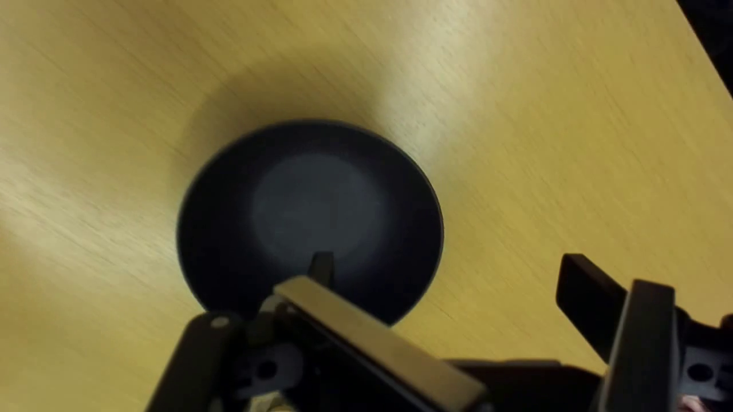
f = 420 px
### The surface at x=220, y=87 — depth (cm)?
28.6 cm

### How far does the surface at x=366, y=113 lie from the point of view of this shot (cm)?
30.6 cm

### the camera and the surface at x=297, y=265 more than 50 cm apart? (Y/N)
N

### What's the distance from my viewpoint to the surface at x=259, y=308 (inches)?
12.1 in

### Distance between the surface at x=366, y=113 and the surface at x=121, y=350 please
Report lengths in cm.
29.7 cm

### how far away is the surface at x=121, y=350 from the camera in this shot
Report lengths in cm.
36.9 cm

